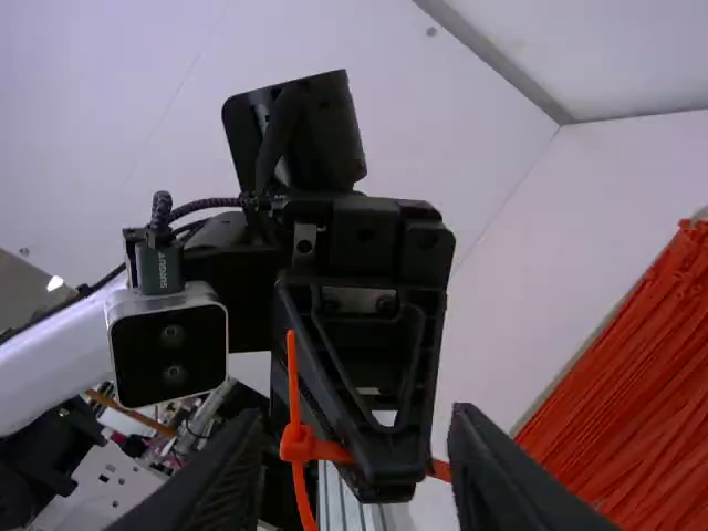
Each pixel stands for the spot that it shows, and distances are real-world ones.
distance from the point at 679,396 to the point at 658,201 = 252 mm
farther item, the point at 679,396 vs the point at 643,49 = the point at 643,49
closer to viewer the point at 105,273 vs the point at 170,397 = the point at 170,397
extra depth of the point at 52,289 over the point at 658,201 = 2481 mm
distance from camera to the point at 487,118 = 796 mm
